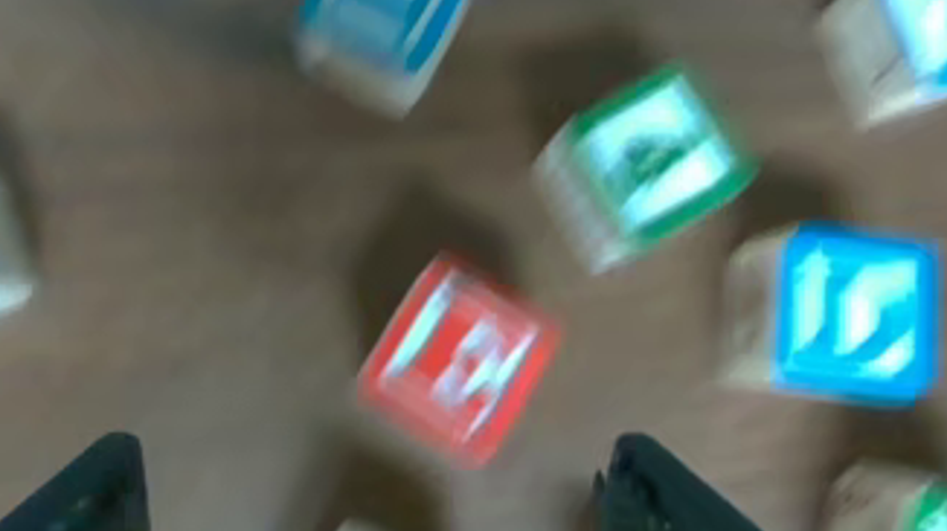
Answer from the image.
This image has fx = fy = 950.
Before I do anything, I need to know how wide the blue block near (x=858, y=277) is. Round it. -> 3cm
Could you estimate how far the blue block near (x=858, y=277) is from the camera? Round it. -> 19cm
